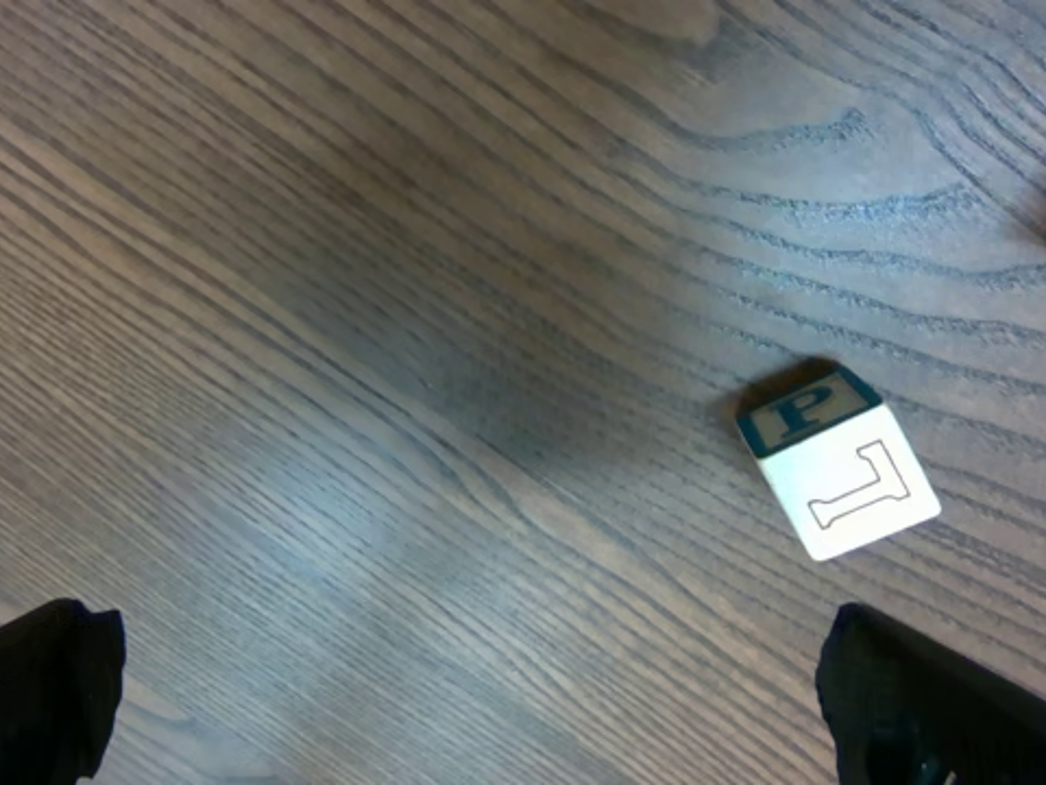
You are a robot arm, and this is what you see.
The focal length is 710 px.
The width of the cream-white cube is twenty-nine millimetres.
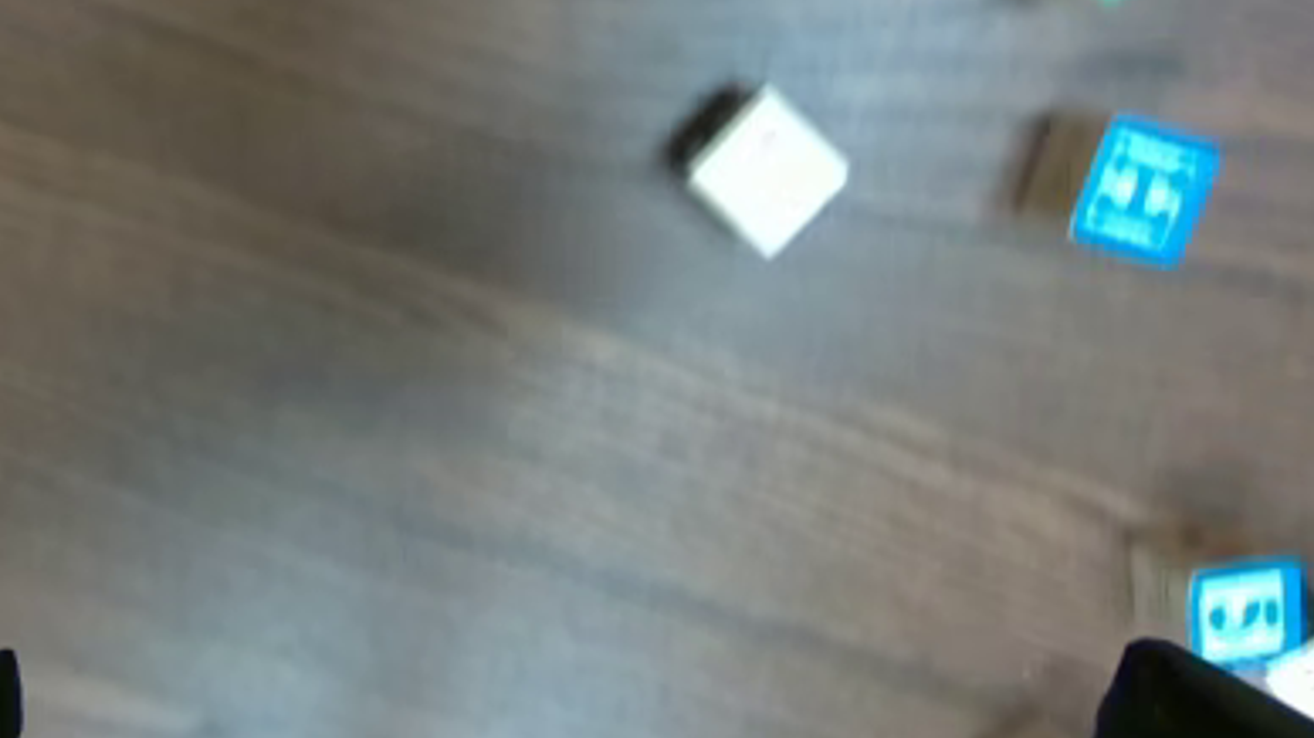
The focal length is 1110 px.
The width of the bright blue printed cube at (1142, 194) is thirty millimetres.
